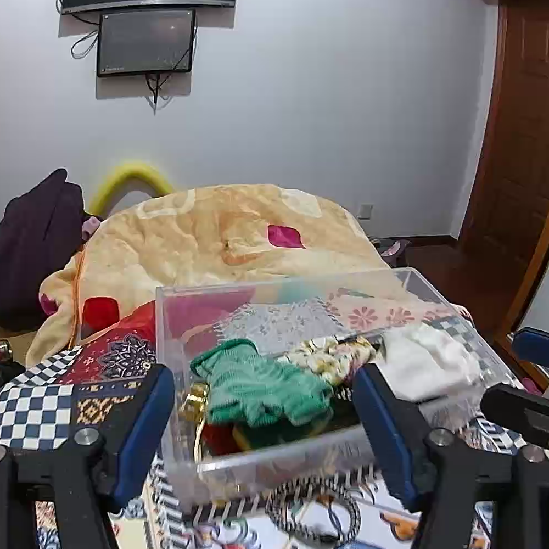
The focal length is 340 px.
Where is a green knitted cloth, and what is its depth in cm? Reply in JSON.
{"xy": [257, 391], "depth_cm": 19.5}
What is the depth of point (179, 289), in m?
0.276
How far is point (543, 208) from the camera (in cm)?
145.4
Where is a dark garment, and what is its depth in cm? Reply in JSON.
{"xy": [37, 235], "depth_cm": 65.4}
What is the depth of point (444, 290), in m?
1.736
